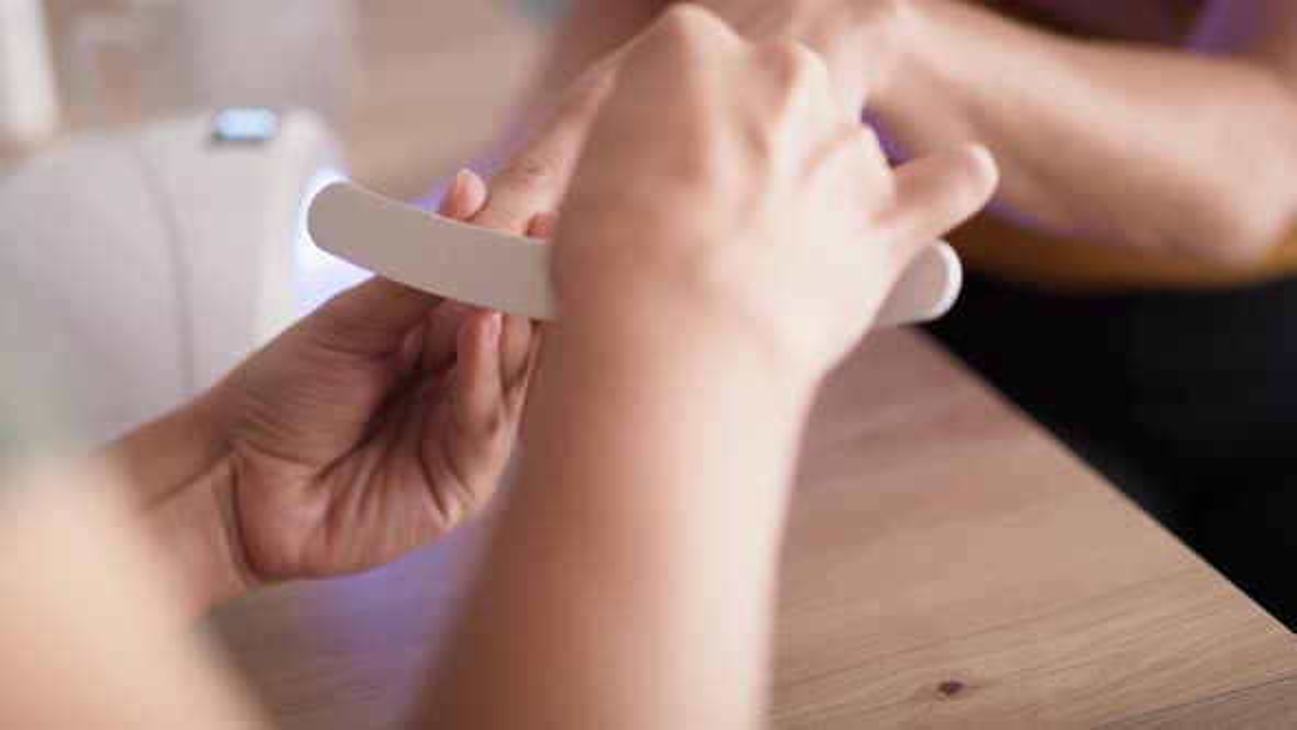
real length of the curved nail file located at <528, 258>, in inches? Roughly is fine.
7in
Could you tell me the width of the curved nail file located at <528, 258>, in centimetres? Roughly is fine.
2cm
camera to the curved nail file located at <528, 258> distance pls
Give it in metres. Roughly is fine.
0.56m
